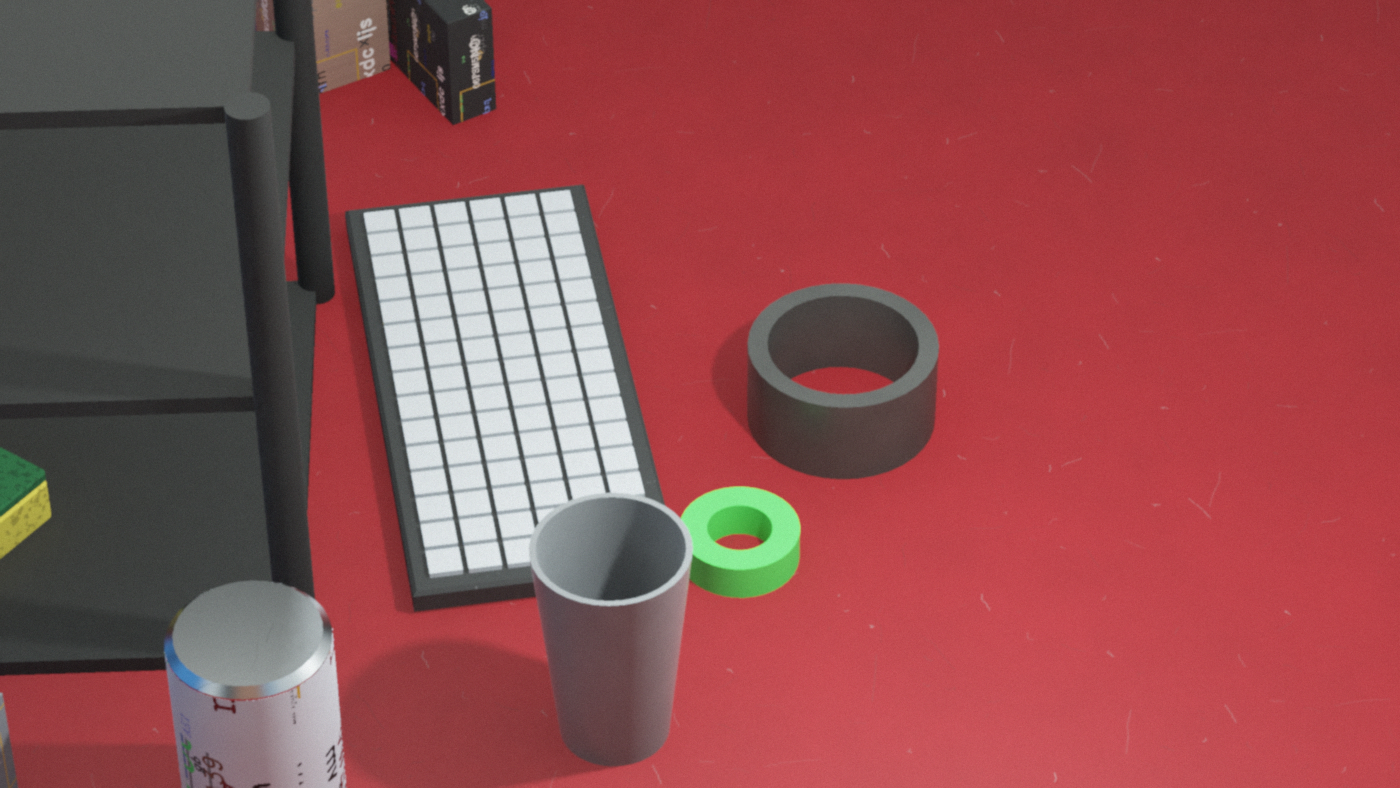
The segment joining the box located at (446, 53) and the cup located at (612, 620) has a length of 0.5 m.
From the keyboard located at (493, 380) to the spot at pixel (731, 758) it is 0.3 m.
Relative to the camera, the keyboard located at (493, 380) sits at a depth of 2.0 m.
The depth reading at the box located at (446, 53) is 2.2 m.
